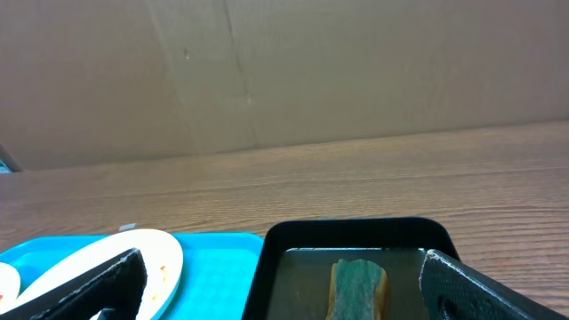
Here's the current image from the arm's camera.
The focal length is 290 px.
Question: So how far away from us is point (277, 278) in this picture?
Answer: 12 in

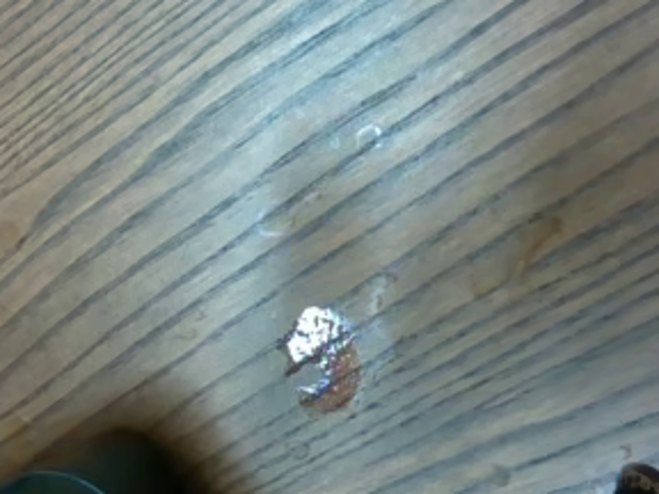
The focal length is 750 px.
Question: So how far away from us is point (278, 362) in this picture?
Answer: 8 in

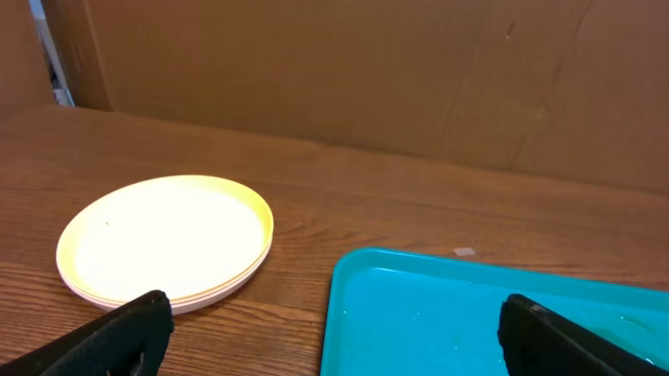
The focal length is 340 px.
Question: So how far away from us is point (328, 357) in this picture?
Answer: 10 in

